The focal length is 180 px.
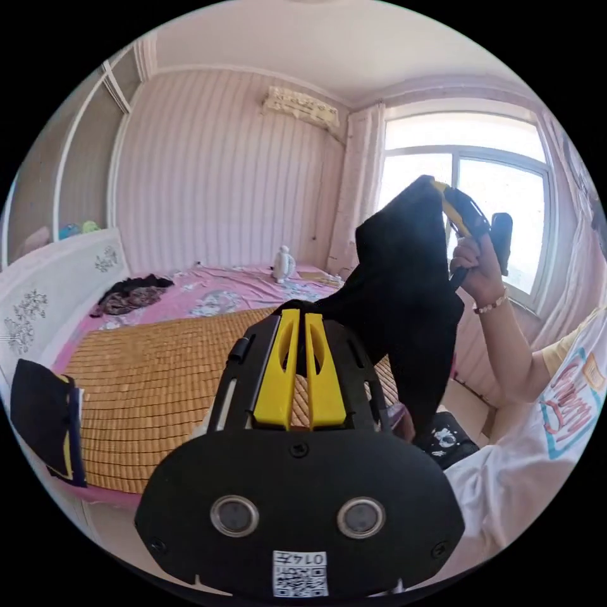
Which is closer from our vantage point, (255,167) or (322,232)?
(255,167)

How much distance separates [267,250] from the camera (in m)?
2.260

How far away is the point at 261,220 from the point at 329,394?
7.677ft

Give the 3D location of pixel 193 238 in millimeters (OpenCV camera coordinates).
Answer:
(-1300, -832, 1719)

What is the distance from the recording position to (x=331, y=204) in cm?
232.8

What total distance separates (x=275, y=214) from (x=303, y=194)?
1.534ft

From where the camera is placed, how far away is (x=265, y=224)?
208.0cm

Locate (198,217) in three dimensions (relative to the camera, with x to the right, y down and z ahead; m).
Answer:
(-1.207, -1.049, 1.638)

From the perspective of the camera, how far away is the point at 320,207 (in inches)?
89.89

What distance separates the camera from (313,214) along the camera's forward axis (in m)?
2.292

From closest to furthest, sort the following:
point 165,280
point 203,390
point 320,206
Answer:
point 203,390, point 165,280, point 320,206

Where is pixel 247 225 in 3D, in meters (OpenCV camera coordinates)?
(-0.711, -1.038, 1.974)

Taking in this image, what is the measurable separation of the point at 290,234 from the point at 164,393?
90.00 inches

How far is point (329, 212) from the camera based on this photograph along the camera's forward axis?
7.802 feet

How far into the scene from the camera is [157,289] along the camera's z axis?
3.639 ft

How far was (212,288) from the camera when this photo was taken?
1.360 m

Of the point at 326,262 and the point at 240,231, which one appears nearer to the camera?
the point at 240,231

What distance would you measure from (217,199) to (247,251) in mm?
754

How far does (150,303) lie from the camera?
975 mm

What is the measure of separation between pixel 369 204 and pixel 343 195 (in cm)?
53.9

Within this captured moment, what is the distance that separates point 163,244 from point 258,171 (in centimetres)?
138.8

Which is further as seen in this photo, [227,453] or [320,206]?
[320,206]

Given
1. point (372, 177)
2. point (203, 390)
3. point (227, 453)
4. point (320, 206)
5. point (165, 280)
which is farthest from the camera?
point (320, 206)
